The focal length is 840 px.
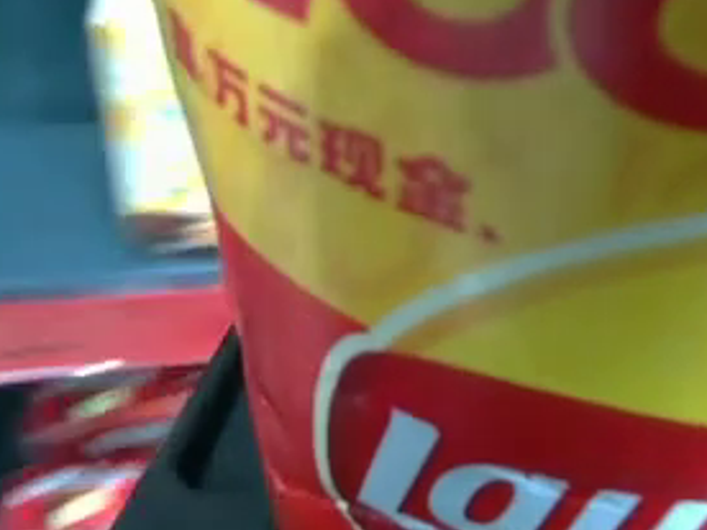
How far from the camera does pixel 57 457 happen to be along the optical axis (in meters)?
0.699

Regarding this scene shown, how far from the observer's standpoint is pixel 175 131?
0.365m

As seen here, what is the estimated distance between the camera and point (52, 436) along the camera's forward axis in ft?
2.370

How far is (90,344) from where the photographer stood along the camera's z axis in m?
0.431

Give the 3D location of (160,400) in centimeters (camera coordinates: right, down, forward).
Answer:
(-16.5, 11.7, 74.7)

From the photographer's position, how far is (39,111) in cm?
51.5

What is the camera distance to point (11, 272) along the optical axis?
428 millimetres

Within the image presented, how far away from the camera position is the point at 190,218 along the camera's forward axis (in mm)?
403

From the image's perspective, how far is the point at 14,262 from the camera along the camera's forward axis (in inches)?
17.03

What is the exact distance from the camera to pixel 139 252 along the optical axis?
442 mm

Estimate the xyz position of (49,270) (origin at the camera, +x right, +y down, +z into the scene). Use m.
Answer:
(-0.148, 0.003, 0.430)
